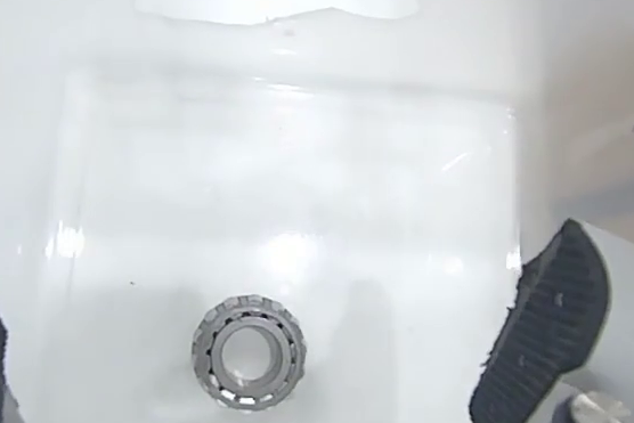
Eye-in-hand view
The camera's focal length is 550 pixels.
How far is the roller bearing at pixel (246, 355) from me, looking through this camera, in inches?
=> 7.1
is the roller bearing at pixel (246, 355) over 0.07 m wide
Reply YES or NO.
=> NO.
